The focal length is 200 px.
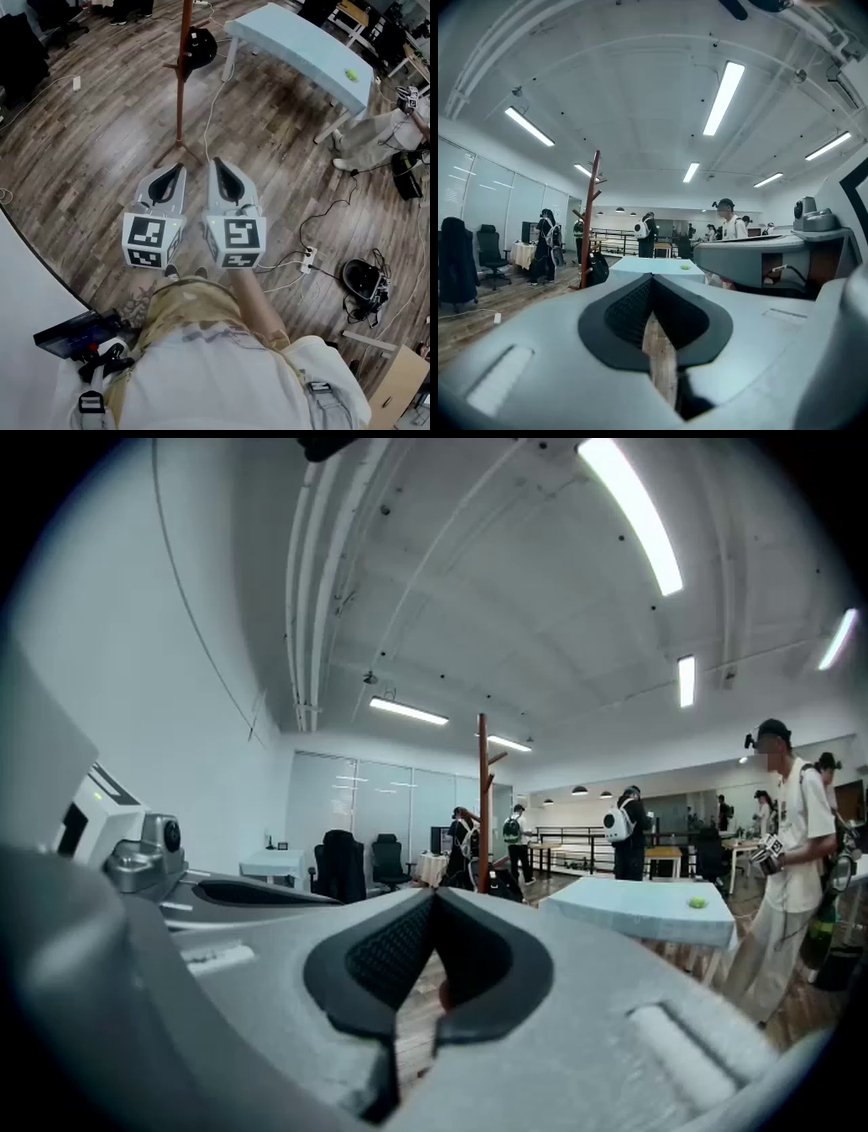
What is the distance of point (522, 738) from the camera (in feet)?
15.971

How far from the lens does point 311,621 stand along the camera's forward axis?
1228mm

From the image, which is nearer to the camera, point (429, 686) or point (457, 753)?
point (429, 686)

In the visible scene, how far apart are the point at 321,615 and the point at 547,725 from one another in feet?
16.179

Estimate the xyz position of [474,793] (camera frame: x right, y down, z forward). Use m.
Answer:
(0.833, 0.174, 4.629)

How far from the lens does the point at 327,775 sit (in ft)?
10.101

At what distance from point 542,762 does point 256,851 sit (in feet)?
19.219

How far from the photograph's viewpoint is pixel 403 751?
3814 millimetres

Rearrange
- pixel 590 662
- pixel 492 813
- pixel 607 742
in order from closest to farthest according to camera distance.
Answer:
pixel 590 662 < pixel 607 742 < pixel 492 813

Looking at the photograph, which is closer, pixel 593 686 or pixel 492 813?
pixel 593 686

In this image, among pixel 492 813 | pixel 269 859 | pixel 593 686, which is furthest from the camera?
pixel 492 813

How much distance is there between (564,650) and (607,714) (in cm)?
219.4

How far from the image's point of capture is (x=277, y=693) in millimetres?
2164

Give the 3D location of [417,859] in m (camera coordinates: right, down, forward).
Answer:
(-0.379, 1.376, 3.675)

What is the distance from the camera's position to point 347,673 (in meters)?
2.798

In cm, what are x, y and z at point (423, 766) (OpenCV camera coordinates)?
(-26.8, -38.5, 401.0)

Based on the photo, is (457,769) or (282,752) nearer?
(282,752)

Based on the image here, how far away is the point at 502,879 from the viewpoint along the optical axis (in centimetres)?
66.2

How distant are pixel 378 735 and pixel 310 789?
148.6cm

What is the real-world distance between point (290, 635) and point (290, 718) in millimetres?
2022

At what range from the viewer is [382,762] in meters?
3.570

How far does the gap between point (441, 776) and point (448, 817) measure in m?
0.852

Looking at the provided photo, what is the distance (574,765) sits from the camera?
13.708 feet
